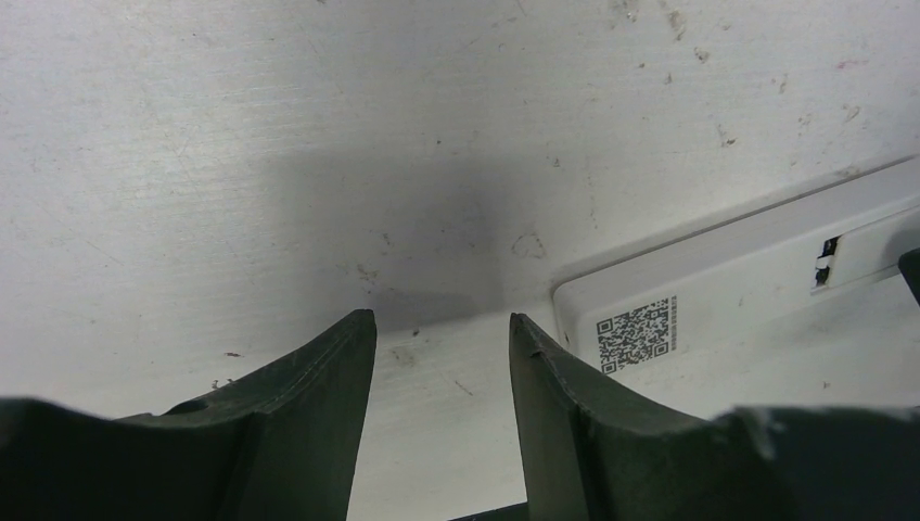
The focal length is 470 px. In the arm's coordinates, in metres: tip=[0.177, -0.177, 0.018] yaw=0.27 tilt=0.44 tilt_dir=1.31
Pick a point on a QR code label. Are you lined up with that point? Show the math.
QR code label: at (637, 335)
Where the gripper would land: (435, 301)
Offset right in the picture ≈ 0.064 m
Offset up in the picture ≈ -0.009 m
Picture right, in the arm's axes = (cos(yaw), sin(yaw)) = (cos(0.27), sin(0.27)) = (0.964, 0.267)
Picture up, in the arm's axes = (-sin(yaw), cos(yaw)) = (-0.267, 0.964)
Move = offset right × picture right + offset up × picture up = 0.064 × (0.964, 0.267) + (-0.009) × (-0.267, 0.964) = (0.064, 0.008) m
Target = tip + move = (0.177, -0.177) + (0.064, 0.008) = (0.241, -0.169) m
Length of the move = √(0.064² + 0.008²) = 0.064 m
Lined up (within 0.02 m)? 0.064 ≥ 0.02, so no
